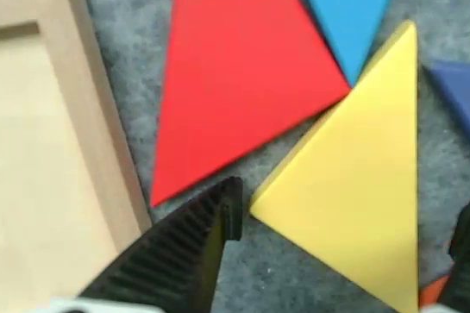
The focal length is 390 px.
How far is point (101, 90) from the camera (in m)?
0.106
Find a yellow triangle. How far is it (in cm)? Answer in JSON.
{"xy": [340, 195], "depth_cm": 11.1}
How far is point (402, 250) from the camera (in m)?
0.116
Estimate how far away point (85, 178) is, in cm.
12.1
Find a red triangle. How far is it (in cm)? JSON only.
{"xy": [252, 70], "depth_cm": 10.0}
